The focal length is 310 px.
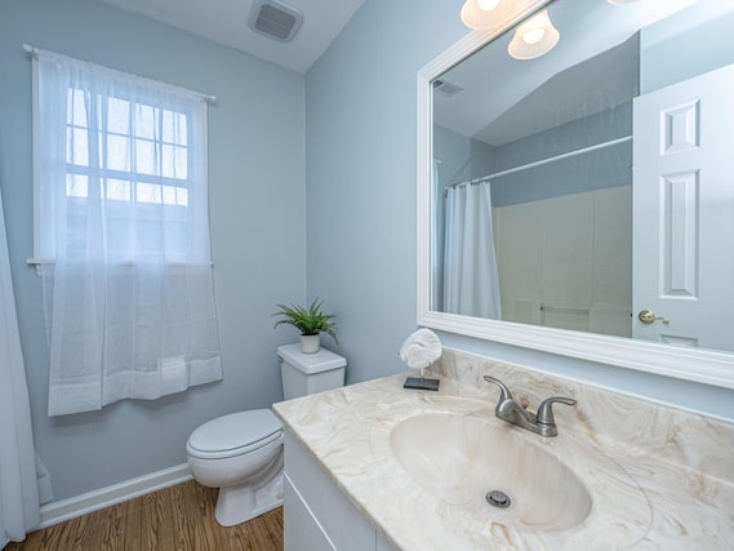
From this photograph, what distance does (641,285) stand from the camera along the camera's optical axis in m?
0.64

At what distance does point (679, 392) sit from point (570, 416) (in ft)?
0.71

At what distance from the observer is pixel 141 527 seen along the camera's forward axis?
1454 millimetres

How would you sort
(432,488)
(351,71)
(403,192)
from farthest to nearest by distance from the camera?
(351,71)
(403,192)
(432,488)

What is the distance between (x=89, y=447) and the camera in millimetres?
1570

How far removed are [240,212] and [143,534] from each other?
1626 millimetres

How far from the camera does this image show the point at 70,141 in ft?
4.84

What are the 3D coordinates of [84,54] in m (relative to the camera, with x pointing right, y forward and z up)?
(-1.34, 1.54, 1.05)

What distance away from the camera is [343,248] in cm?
171

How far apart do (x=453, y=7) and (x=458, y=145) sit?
460mm

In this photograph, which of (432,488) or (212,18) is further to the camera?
(212,18)

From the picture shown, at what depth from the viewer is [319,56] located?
75.6 inches

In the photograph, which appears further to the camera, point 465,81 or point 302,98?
point 302,98

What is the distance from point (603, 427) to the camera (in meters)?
0.67

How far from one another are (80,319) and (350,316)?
125cm

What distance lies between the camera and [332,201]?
182cm

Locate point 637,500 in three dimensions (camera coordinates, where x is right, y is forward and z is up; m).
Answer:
(0.45, 0.49, -0.38)

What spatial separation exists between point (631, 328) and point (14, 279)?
227 cm

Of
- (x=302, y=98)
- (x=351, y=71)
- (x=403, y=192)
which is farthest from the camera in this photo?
(x=302, y=98)

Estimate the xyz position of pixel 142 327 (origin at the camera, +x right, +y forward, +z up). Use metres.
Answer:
(-1.13, 1.61, -0.26)

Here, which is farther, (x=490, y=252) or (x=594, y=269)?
(x=490, y=252)

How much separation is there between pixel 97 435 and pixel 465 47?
7.65 feet

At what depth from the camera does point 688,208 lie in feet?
1.90
